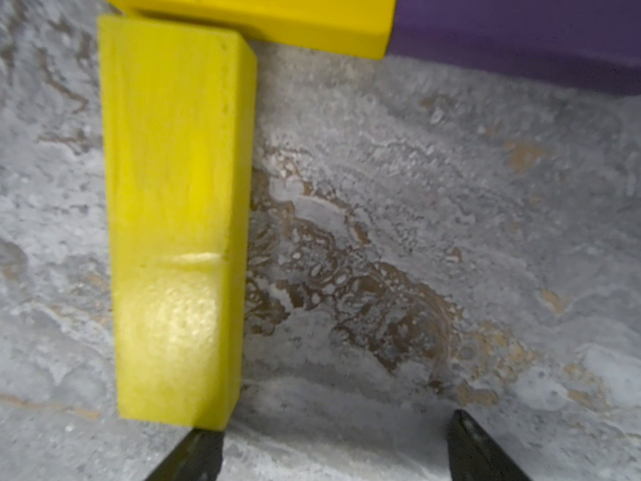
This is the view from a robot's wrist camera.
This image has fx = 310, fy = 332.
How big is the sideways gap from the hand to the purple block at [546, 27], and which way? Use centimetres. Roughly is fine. Something like 4 cm to the right.
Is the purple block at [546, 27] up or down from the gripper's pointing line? In the end effector's frame, pointing straight at the purple block at [546, 27] requires the gripper to move up.
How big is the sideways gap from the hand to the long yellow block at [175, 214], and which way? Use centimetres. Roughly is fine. Something like 4 cm to the left.
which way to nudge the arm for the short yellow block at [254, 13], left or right Pretty sure it's left.
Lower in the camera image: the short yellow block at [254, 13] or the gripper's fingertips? The gripper's fingertips are lower in the camera image.
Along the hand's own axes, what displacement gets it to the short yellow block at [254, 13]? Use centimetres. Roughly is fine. Move 2 cm to the left, 10 cm up and 1 cm forward.
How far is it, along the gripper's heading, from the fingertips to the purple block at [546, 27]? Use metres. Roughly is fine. Still 0.01 m.
